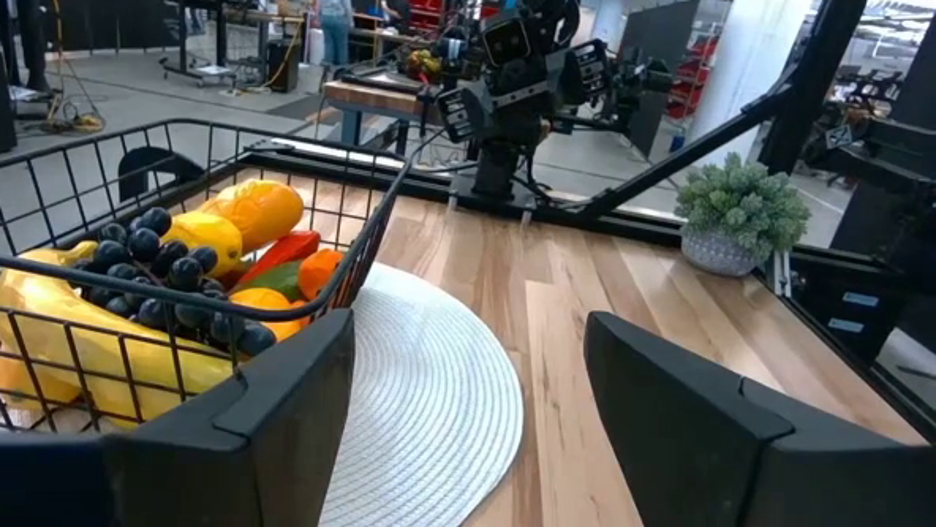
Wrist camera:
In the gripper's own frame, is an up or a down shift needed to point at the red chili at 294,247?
Down.
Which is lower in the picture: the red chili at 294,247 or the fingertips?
The fingertips.
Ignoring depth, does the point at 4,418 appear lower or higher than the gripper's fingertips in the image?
Lower.
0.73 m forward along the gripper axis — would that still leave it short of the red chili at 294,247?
No.
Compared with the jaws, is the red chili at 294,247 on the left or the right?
Left.
